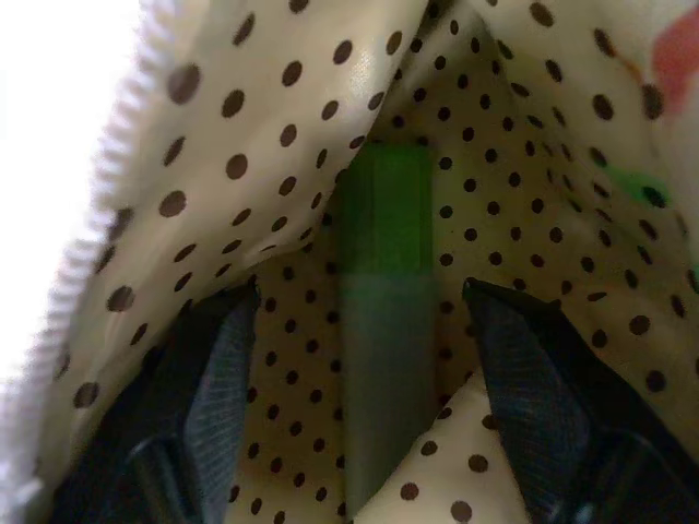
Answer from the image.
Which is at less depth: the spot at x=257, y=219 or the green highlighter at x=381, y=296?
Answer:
Going with the spot at x=257, y=219.
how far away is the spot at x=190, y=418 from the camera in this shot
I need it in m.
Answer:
Maybe 0.060 m.
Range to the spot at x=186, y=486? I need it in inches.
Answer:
Close to 2.4 in.
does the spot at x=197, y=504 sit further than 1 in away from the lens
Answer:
Yes
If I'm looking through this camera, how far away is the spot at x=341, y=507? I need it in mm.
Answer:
I'd say 122 mm.
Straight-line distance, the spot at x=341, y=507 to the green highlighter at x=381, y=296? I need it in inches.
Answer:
That's roughly 2.4 in.
